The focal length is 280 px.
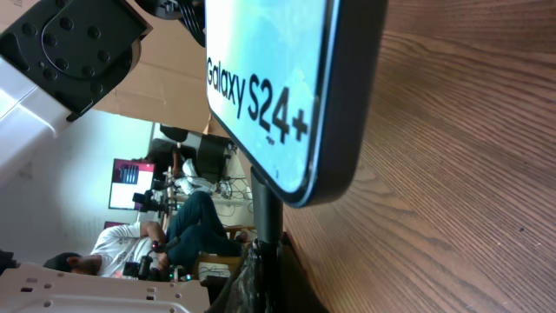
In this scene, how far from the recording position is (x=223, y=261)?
2.045 meters

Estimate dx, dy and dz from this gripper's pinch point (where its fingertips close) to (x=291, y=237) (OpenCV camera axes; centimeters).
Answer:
(2.9, 11.3, 41.3)

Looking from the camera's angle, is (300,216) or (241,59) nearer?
(241,59)

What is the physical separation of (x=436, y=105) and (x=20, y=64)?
0.337 m

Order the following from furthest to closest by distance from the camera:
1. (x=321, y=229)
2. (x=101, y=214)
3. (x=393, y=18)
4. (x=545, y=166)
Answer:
1. (x=101, y=214)
2. (x=321, y=229)
3. (x=393, y=18)
4. (x=545, y=166)

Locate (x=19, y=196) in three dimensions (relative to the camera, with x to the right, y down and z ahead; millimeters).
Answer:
(-3081, 490, 3359)

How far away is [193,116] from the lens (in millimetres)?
784

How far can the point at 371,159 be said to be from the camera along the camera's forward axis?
355mm

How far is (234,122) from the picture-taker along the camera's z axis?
69mm

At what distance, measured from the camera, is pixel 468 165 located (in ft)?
0.804

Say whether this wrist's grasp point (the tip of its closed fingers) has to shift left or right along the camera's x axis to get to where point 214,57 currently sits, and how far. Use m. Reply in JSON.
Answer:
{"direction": "left", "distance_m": 0.018}

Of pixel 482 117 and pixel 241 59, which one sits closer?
pixel 241 59

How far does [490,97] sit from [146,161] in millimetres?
3662

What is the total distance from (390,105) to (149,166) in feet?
11.518

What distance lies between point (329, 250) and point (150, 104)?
23.17 inches

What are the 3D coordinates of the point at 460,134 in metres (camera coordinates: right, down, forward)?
(0.169, -0.019, 0.256)

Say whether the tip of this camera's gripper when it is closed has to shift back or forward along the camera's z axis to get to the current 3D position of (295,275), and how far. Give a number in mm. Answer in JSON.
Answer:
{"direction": "back", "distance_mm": 24}

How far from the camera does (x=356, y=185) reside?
0.371m

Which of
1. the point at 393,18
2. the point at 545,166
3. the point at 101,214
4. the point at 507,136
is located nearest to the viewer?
the point at 545,166

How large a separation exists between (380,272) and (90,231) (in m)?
4.201

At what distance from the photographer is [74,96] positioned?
18.1 centimetres

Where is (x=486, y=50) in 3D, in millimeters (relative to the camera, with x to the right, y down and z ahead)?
(187, -92, 246)

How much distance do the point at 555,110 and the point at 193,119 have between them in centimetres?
73.3

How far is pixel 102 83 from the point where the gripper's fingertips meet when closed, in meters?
0.165

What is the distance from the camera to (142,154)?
3659mm

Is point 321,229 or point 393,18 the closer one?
point 393,18

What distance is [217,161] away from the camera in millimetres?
3532
